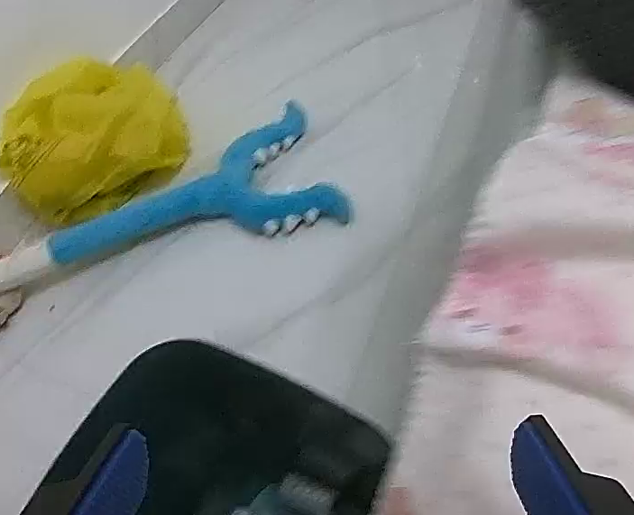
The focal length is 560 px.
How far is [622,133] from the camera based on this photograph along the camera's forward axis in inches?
7.32

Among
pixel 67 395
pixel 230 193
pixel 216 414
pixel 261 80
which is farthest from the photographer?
pixel 261 80

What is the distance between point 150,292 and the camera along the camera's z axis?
0.79 m

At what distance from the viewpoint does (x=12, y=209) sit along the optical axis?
35.57 inches

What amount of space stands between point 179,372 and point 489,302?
0.27 meters

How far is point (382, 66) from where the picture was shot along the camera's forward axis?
102.0 cm

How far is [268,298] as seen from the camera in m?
0.74

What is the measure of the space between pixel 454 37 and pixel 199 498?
0.95m

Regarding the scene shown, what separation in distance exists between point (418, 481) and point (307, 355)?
515 mm

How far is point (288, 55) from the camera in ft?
3.66

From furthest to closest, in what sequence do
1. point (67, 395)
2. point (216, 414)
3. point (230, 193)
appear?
point (230, 193) → point (67, 395) → point (216, 414)

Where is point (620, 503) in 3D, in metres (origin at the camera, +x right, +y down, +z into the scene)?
(0.051, 0.041, 0.077)

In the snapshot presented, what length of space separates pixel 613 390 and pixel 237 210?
71.7 cm

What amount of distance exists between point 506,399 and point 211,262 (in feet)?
2.24

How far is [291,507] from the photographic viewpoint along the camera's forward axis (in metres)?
0.55

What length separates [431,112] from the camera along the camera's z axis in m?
0.90

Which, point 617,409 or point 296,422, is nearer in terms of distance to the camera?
point 617,409

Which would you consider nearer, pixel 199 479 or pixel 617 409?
pixel 617 409

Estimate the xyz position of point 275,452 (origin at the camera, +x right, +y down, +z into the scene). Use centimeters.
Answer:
(-4.2, 19.5, 53.4)

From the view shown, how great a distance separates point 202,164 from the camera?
3.109ft

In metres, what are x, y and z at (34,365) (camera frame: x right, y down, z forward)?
(-0.430, 0.161, 0.756)

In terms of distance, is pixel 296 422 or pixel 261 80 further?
pixel 261 80

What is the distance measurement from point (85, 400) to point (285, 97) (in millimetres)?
642
